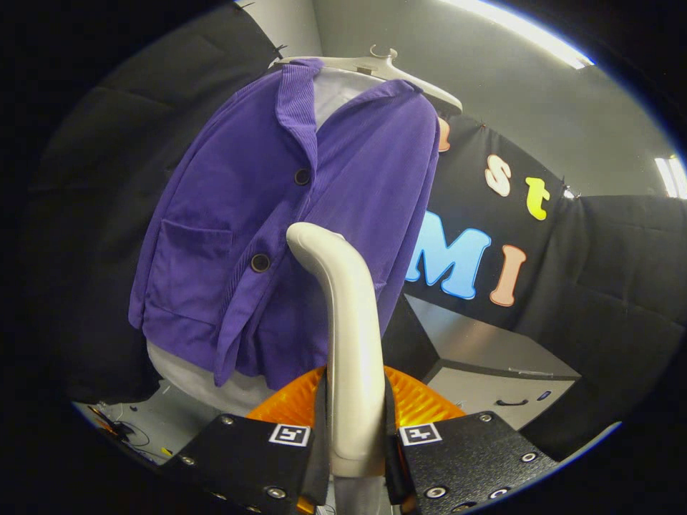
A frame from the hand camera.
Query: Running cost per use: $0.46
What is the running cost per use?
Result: $0.46
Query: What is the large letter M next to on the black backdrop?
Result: The M is next to a large letter I.
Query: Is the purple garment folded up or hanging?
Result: Hanging up
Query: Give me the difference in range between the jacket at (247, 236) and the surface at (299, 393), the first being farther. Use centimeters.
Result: approx. 16.6 centimeters
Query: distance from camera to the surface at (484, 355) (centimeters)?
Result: approx. 30.4 centimeters
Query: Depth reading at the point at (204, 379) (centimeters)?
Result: approx. 25.3 centimeters
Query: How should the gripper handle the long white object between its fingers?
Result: Keep a firm grip on its lower end so the curved top doesn't tip or swing into the clothing.
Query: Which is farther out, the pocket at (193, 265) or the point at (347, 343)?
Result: the pocket
